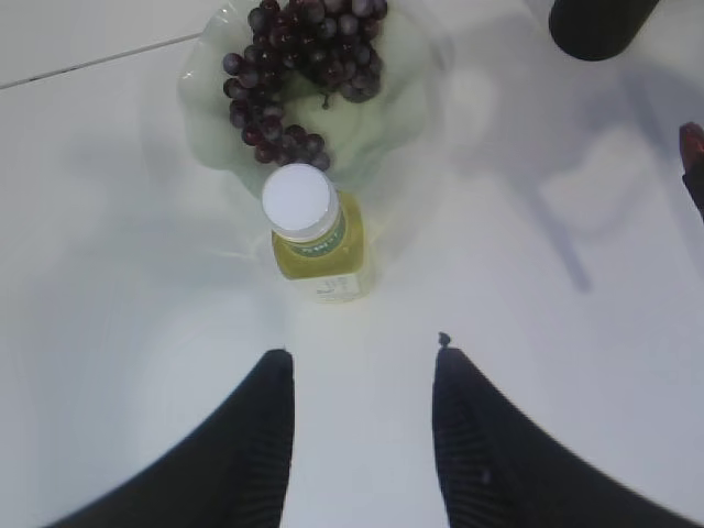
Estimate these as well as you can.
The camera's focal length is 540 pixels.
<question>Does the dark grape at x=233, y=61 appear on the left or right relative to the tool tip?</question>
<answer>left</answer>
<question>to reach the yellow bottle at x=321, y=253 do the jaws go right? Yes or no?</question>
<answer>No.</answer>
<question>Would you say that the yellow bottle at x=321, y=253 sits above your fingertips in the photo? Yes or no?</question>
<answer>Yes.</answer>
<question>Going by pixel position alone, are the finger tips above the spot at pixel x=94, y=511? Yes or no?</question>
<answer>Yes.</answer>
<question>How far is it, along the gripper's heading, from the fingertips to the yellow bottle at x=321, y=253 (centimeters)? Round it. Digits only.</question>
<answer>21</answer>
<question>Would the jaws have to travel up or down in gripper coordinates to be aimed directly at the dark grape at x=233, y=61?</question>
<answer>up</answer>
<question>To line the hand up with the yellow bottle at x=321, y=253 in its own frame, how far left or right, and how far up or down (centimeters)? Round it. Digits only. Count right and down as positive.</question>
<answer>(-2, 5)</answer>
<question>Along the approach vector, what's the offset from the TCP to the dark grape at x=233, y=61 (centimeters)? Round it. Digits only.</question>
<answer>40</answer>
